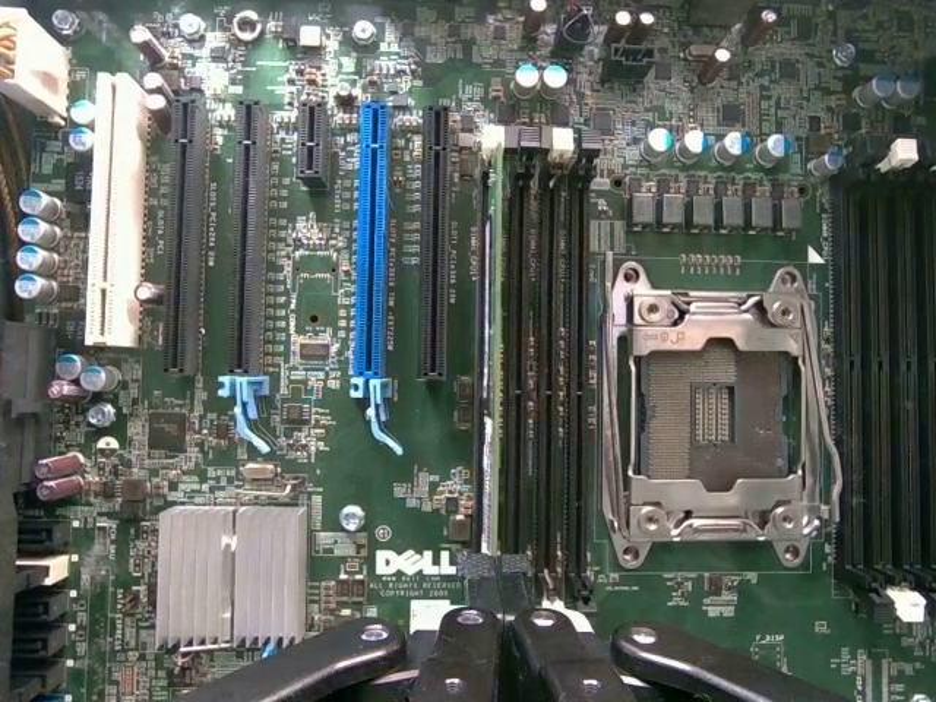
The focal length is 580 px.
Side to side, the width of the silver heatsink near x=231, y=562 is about 4 cm.
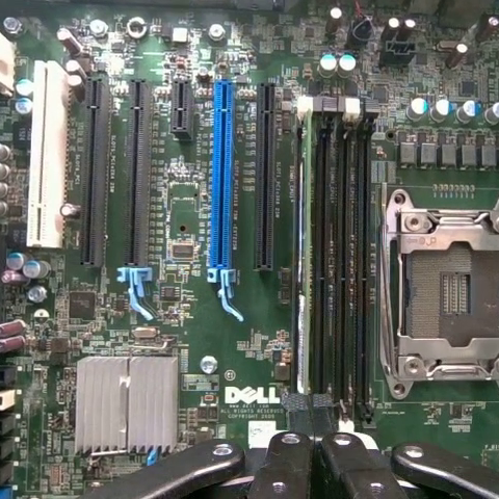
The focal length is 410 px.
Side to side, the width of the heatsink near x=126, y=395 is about 4 cm.
